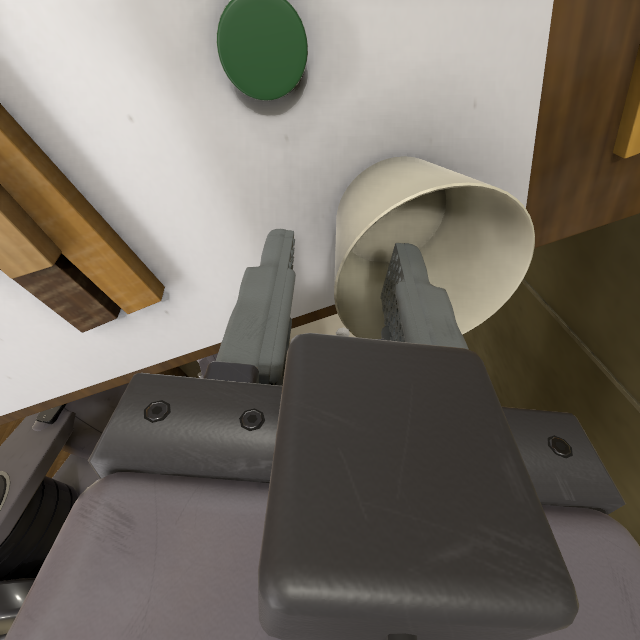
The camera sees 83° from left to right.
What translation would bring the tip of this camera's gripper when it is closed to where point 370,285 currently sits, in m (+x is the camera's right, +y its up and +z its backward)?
(0.019, -0.005, -0.045)

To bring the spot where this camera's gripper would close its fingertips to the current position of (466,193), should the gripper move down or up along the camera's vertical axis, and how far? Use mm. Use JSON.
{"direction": "up", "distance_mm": 36}

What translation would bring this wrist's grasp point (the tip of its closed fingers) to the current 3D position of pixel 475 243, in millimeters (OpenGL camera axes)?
(70, 15, -26)

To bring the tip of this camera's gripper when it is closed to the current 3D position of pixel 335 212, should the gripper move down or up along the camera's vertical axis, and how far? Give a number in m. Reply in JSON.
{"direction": "up", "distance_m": 0.033}

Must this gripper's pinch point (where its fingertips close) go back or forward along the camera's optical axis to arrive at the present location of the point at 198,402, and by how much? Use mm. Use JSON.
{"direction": "back", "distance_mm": 86}

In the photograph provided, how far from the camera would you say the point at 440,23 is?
14.2 cm

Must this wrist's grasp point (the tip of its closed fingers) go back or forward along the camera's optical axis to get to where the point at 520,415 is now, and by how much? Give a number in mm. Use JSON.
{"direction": "back", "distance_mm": 80}

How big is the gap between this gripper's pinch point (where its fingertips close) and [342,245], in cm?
1.1

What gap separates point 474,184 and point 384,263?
3.63 inches

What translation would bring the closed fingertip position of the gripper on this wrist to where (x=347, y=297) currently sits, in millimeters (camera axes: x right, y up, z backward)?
(5, -13, -20)

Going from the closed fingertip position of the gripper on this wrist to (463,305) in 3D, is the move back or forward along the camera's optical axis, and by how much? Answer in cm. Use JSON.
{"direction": "forward", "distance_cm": 2.9}

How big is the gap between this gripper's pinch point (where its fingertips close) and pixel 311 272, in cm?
6.1

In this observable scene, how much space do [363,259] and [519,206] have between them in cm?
9.2

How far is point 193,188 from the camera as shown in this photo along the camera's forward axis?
0.171 metres

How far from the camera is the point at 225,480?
0.062 metres

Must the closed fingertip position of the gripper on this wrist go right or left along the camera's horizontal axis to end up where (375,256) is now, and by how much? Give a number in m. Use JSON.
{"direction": "right", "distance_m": 0.024}

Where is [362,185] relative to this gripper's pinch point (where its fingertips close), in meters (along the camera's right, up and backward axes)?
(0.011, 0.037, -0.008)

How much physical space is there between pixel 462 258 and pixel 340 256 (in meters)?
0.081

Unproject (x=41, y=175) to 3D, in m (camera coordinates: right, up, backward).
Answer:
(-0.113, 0.059, -0.146)

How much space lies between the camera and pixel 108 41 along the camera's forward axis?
5.16 inches
